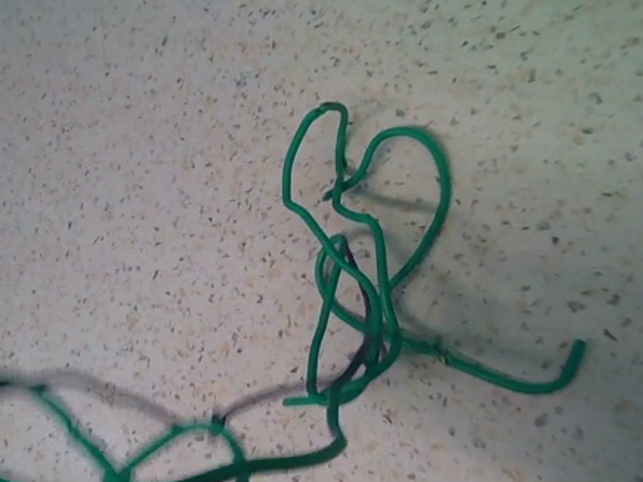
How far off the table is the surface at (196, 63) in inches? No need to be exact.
0
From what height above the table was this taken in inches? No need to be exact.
7
